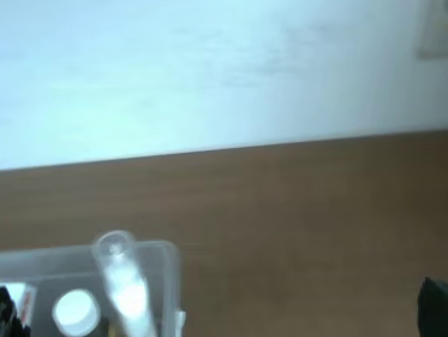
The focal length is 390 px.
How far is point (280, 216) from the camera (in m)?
0.520
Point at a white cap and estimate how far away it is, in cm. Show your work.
Pixel: (77, 309)
Opposite edges: (66, 293), (86, 333)
Apparent size = sqrt((86 - 66)^2 + (333 - 293)^2) = 45 px
Actual size ≈ 3.4 cm
Depth = focal length * actual size / apparent size = 390 * 3.4 / 45 = 29.5 cm
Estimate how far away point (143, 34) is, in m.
0.575
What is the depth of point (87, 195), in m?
0.602
